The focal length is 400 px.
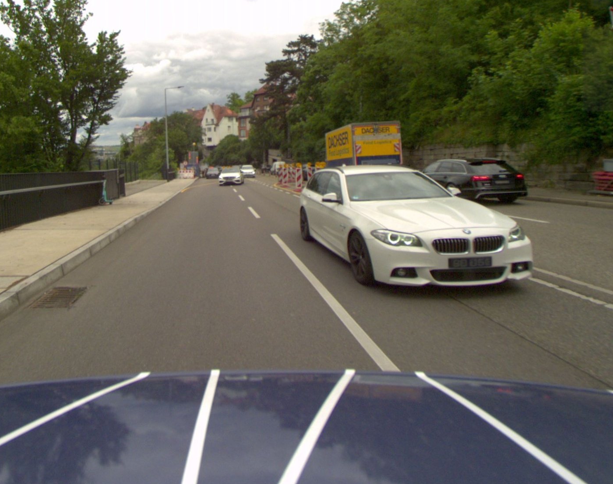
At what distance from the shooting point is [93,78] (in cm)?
1211

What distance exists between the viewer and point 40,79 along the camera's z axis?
11330mm

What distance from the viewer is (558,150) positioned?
52.3ft

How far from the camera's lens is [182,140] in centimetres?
6002

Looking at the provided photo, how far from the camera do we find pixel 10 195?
26.7 feet

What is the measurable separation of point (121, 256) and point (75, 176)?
286 inches

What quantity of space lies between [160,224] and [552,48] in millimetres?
15516

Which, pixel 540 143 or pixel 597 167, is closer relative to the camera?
pixel 597 167

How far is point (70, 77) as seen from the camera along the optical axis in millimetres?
11686

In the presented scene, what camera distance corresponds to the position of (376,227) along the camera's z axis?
5957 mm

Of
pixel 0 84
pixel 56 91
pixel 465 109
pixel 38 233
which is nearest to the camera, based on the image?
pixel 38 233

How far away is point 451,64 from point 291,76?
133 ft

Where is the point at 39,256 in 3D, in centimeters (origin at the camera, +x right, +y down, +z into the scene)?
(-471, 33, 634)

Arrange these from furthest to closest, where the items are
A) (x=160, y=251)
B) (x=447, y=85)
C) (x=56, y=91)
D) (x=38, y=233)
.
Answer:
(x=447, y=85)
(x=56, y=91)
(x=38, y=233)
(x=160, y=251)

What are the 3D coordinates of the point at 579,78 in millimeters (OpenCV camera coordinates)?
(8364, -5287, 14166)

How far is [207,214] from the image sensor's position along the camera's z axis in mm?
13523

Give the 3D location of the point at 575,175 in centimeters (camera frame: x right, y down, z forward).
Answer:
(863, -238, 1548)

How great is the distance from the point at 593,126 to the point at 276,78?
53.3 m

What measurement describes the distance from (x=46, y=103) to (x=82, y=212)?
178 inches

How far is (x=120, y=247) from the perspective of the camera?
317 inches

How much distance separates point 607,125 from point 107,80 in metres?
16.0

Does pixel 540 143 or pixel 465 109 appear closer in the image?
pixel 540 143

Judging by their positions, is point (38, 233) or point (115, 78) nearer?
point (38, 233)
